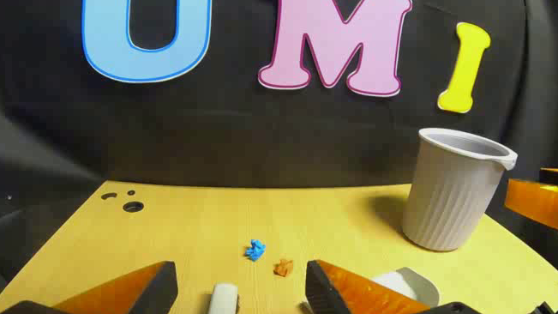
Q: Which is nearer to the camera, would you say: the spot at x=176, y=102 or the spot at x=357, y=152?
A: spot at x=176, y=102
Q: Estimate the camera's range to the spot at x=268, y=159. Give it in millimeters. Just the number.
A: 693
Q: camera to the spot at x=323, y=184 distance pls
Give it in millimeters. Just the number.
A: 773
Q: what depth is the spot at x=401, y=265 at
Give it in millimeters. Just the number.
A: 468
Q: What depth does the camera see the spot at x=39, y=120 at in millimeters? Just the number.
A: 518
